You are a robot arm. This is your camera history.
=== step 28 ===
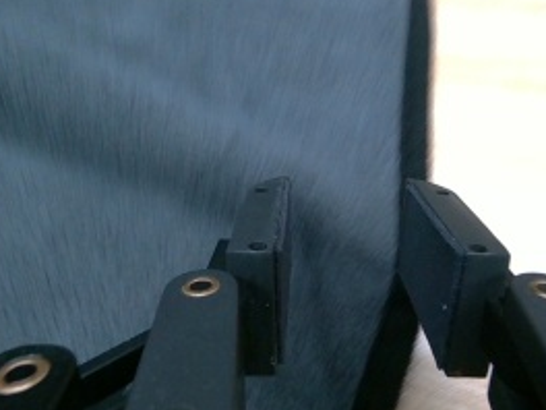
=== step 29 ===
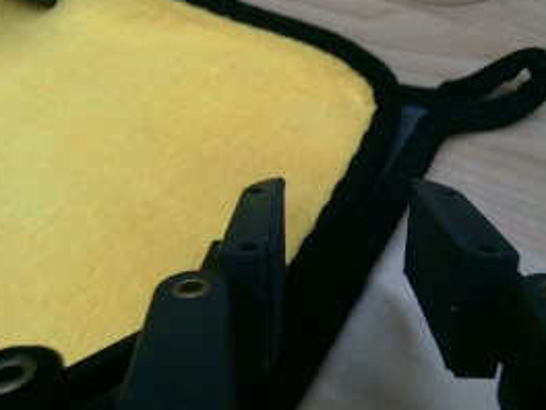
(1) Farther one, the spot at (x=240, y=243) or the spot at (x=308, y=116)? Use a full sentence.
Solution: Between the spot at (x=240, y=243) and the spot at (x=308, y=116), the greater distance from the camera belongs to the spot at (x=308, y=116).
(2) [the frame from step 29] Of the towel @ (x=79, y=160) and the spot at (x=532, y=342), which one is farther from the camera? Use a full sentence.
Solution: Looking at the spot at (x=532, y=342) and the towel @ (x=79, y=160), the one further back is the towel @ (x=79, y=160).
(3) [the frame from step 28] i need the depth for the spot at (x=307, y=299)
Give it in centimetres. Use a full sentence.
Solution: The spot at (x=307, y=299) has a depth from the camera of 11.5cm.
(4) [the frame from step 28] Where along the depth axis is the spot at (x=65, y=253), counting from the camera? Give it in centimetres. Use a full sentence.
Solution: Looking through the camera, the spot at (x=65, y=253) is about 13.5cm away.
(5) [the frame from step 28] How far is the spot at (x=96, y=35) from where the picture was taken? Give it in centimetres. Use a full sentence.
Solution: The estimated depth of the spot at (x=96, y=35) from the camera is 17.9cm.
